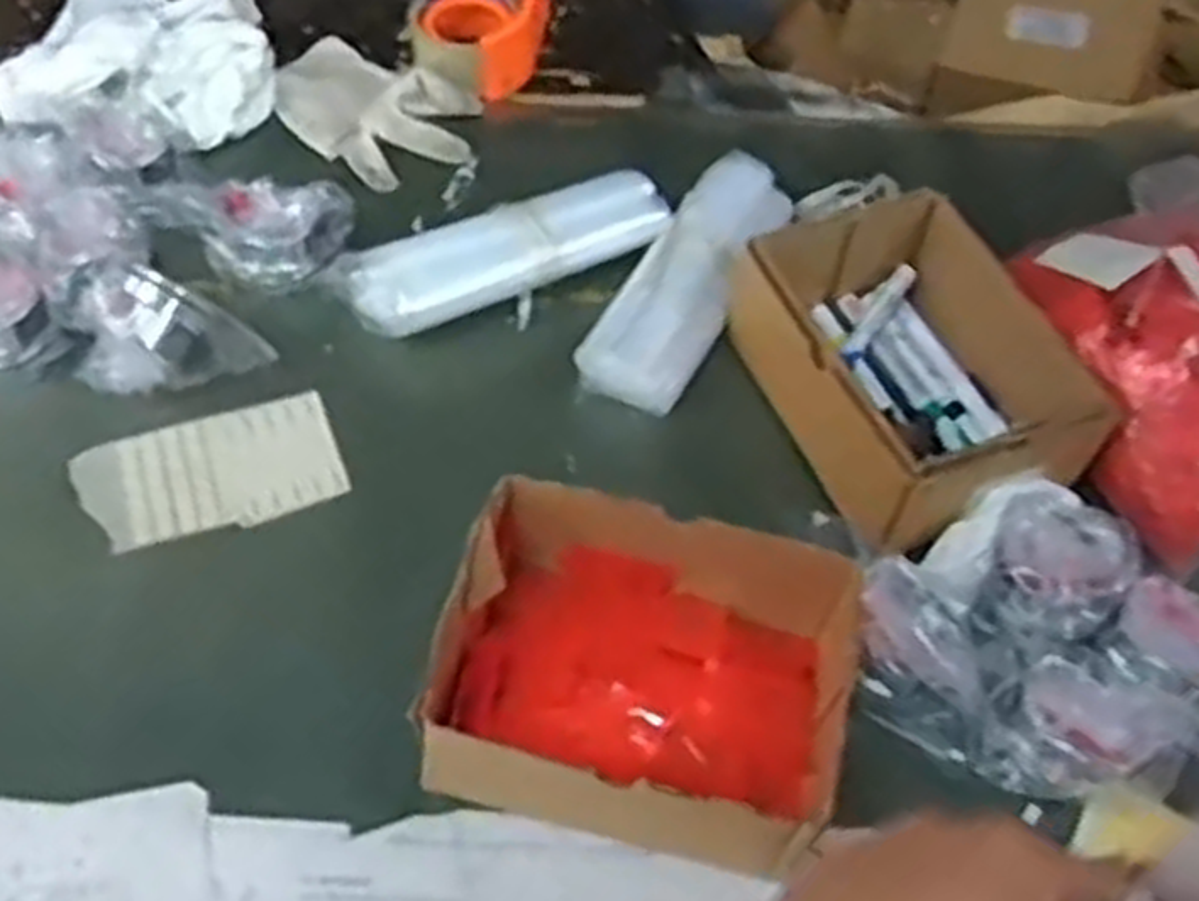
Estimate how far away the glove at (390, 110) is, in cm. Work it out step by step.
Opposite edges: (280, 68), (470, 163)
Actual size ≈ 16.3 cm
Apparent size = √((470 - 280)² + (163 - 68)²) = 212 px
Focal length ≈ 1260 px
Distance = focal length · actual size / apparent size = 1260 · 16.3 / 212 = 96.9 cm
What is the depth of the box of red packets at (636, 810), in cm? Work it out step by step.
Opposite edges: (438, 623), (846, 725)
Actual size ≈ 22.3 cm
Apparent size = √((846 - 438)² + (725 - 623)²) = 421 px
Distance = focal length · actual size / apparent size = 1260 · 22.3 / 421 = 66.7 cm
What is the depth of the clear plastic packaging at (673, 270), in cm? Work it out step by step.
Opposite edges: (770, 168), (609, 397)
Actual size ≈ 19.1 cm
Apparent size = √((770 - 609)² + (397 - 168)²) = 280 px
Distance = focal length · actual size / apparent size = 1260 · 19.1 / 280 = 86.0 cm
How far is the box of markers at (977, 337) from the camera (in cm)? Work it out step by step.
Opposite edges: (769, 233), (953, 520)
Actual size ≈ 21.8 cm
Apparent size = √((953 - 769)² + (520 - 233)²) = 341 px
Distance = focal length · actual size / apparent size = 1260 · 21.8 / 341 = 80.6 cm
